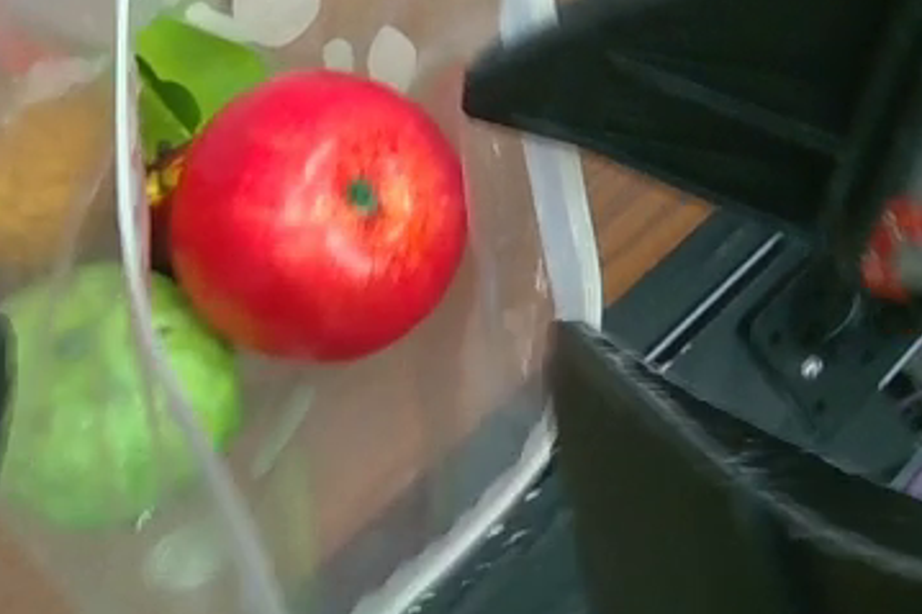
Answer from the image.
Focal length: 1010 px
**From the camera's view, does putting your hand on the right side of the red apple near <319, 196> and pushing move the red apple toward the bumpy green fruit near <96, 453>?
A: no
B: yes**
B

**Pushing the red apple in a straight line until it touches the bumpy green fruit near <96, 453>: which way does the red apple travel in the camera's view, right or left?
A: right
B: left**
B

